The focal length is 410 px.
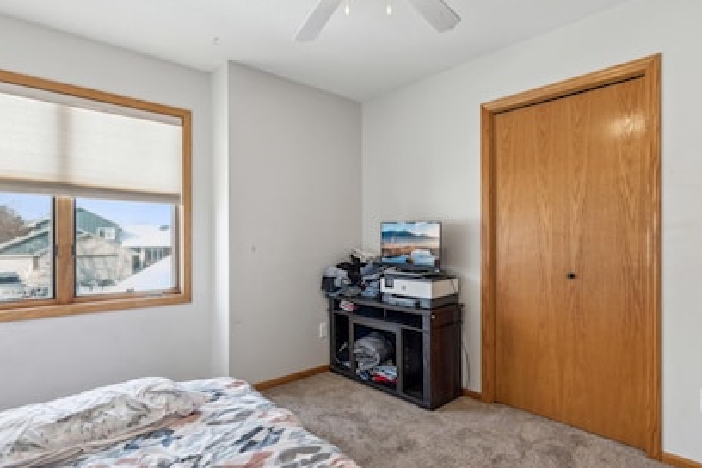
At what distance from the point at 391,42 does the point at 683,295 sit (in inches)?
90.1

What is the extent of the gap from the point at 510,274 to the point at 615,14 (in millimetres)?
1682

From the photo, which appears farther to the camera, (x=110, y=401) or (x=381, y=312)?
(x=381, y=312)

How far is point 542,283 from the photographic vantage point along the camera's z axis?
2694mm

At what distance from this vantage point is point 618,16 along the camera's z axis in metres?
2.34

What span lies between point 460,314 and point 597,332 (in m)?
0.94

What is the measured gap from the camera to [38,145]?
2.69 metres

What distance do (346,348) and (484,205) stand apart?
66.9 inches

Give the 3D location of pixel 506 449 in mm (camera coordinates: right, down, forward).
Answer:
(891, 1230, 2263)

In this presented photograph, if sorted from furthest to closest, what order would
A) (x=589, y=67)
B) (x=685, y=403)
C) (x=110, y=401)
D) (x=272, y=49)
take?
(x=272, y=49) > (x=589, y=67) > (x=685, y=403) > (x=110, y=401)

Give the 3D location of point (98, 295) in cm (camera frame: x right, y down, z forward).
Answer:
(-173, 43, 294)

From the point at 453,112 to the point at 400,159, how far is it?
2.06 ft

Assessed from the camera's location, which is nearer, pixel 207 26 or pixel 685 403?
pixel 685 403

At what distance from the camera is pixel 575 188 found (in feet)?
8.35

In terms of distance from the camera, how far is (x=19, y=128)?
2627mm

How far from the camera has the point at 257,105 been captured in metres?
3.36

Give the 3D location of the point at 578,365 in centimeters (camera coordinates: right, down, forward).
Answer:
(144, 83, 251)

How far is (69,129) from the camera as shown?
9.20 feet

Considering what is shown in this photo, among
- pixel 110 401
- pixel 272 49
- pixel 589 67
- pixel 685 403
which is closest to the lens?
pixel 110 401

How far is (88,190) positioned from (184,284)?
911mm

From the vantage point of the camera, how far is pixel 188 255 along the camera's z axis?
3.26 meters

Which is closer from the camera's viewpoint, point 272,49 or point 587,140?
point 587,140

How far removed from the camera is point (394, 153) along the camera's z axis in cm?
368
